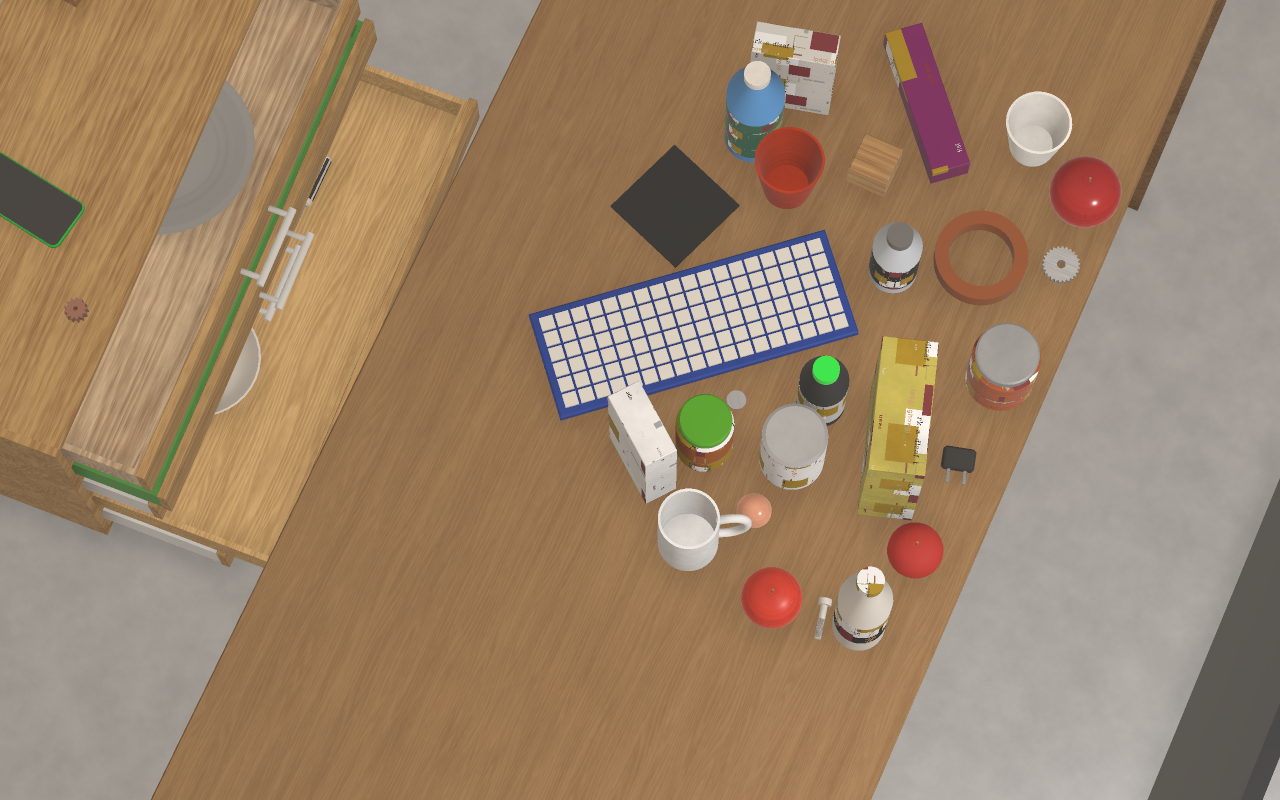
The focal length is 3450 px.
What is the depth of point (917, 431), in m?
3.73
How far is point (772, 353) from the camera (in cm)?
396.0
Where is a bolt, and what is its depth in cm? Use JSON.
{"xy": [822, 615], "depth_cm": 388.0}
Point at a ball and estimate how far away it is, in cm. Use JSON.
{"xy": [755, 509], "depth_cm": 388.5}
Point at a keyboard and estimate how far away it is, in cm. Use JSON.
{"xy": [694, 323], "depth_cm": 397.0}
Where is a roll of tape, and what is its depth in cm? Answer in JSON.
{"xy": [985, 224], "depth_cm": 399.2}
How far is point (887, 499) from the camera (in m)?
3.84
